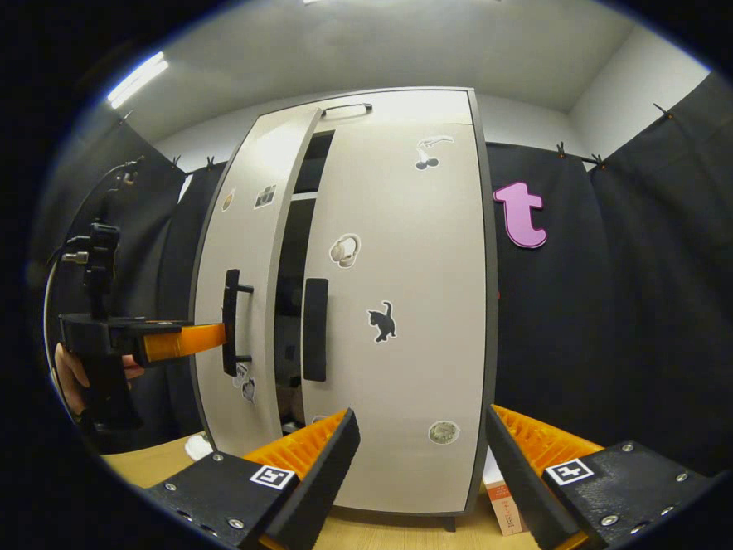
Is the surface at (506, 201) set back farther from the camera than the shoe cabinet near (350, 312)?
yes

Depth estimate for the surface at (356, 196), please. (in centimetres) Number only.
39.6

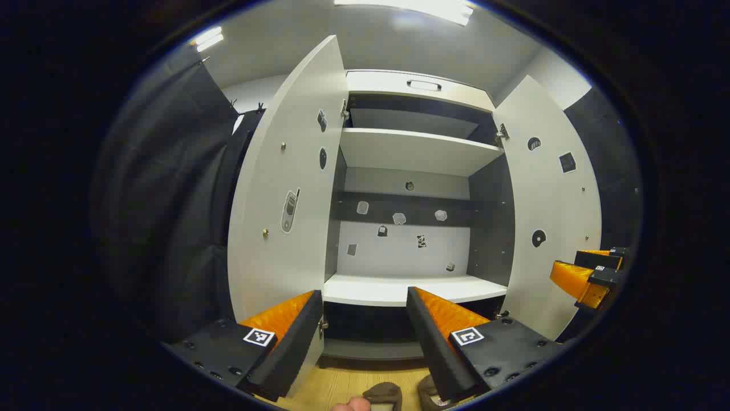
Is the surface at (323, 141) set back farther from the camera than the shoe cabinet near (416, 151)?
no

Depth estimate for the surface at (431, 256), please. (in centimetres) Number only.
62.5

